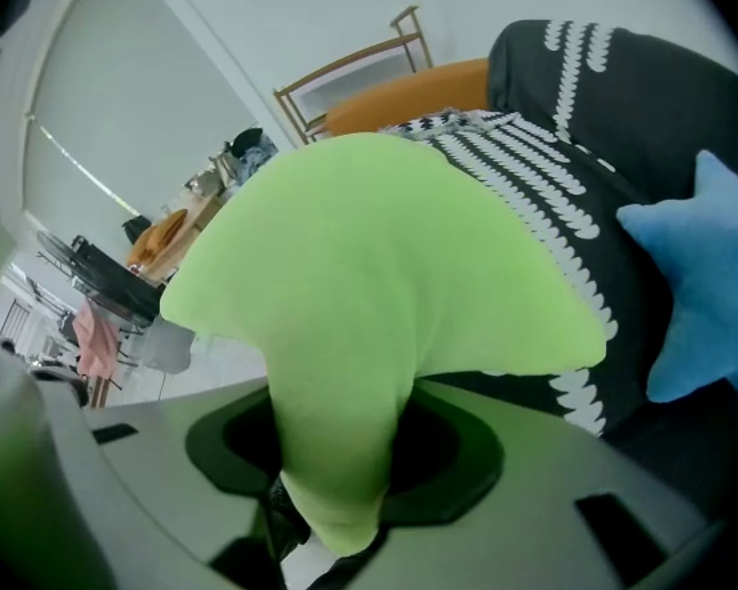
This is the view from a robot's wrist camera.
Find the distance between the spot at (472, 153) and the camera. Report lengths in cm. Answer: ~36.2 cm
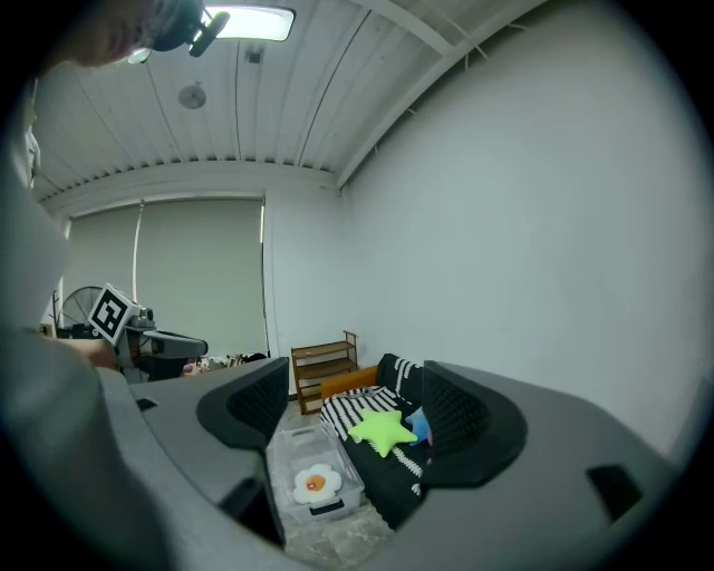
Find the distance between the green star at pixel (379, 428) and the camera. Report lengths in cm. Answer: ~76.8 cm
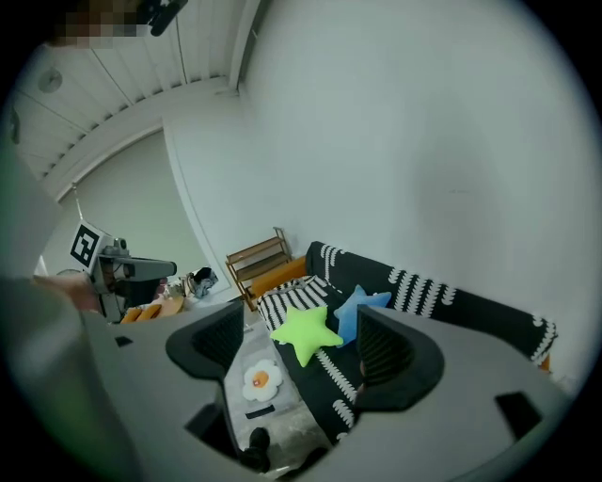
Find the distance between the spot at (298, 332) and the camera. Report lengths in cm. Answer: ~64.1 cm
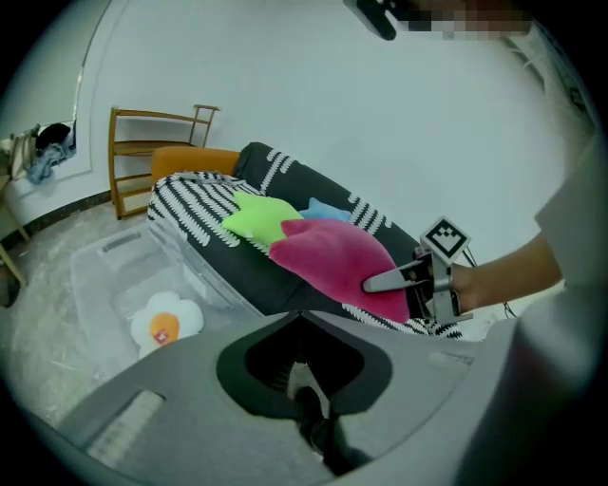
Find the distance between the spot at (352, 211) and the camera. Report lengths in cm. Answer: ~82.0 cm
